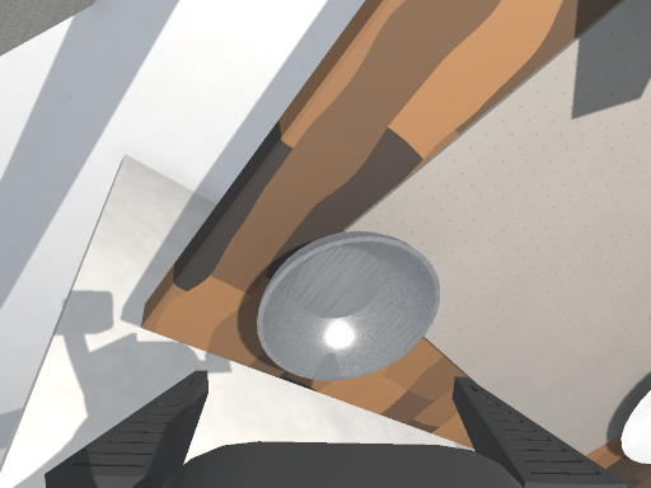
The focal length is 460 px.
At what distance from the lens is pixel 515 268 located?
1.061ft

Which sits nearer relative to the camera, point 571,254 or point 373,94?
point 373,94

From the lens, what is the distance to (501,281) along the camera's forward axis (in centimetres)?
32.8

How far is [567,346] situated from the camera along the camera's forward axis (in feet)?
1.272

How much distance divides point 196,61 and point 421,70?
31.26 inches

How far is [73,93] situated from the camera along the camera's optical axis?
0.897 metres

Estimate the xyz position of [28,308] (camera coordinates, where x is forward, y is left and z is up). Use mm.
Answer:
(1139, 741, -160)

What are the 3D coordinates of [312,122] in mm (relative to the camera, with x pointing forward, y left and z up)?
(237, 7, 63)

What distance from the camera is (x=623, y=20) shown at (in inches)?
9.42

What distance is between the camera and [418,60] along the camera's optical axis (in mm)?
231

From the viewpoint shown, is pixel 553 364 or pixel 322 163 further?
pixel 553 364

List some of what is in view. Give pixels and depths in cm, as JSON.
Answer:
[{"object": "bowl", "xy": [347, 305], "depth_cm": 30.4}]

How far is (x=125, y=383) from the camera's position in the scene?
1.791 ft

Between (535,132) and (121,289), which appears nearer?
(535,132)

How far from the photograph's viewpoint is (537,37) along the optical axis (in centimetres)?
23.7

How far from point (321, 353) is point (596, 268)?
8.54 inches

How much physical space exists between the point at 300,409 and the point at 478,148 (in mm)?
570

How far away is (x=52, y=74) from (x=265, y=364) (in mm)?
833
